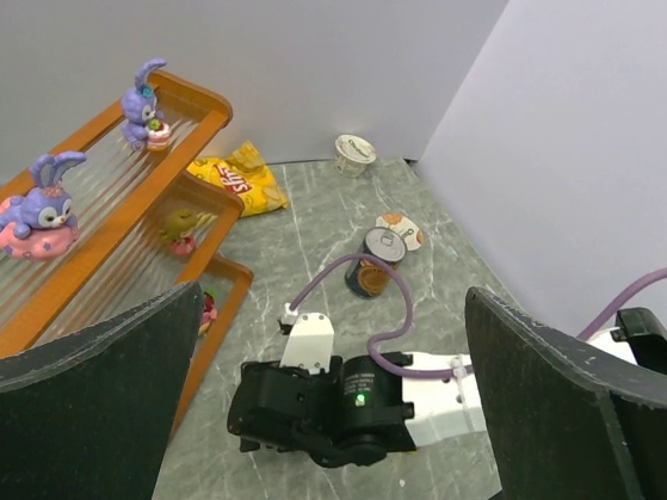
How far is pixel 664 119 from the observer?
2.289 feet

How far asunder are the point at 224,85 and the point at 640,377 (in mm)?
799

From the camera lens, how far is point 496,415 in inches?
4.49

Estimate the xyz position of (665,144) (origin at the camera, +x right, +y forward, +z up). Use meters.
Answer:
(0.520, 0.703, 0.165)

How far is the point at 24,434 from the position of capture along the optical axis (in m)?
0.072

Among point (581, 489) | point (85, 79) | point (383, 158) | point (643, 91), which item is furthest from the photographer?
point (383, 158)

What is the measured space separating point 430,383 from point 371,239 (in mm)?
400

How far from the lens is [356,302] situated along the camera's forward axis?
80.5 cm

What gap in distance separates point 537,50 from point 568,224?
1.095 ft

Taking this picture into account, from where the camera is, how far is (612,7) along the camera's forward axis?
72.8cm

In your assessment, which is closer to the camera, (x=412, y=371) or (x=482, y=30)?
(x=412, y=371)

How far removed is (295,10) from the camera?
0.724 m

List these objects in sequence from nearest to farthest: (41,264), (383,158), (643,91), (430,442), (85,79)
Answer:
(41,264)
(430,442)
(85,79)
(643,91)
(383,158)

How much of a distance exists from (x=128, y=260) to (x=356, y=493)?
0.403 metres

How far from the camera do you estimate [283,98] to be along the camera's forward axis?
0.856 m

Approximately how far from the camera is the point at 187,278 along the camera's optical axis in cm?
54.7

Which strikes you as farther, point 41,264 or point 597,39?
point 597,39

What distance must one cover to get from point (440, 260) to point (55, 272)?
2.390 feet

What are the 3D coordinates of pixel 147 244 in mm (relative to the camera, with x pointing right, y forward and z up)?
(-216, 549, 7)

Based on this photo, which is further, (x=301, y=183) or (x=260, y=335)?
(x=301, y=183)

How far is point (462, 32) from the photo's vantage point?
2.952 feet

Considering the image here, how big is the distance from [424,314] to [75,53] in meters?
0.672

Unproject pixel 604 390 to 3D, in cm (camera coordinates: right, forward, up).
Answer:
(4.0, 6.7, -2.1)
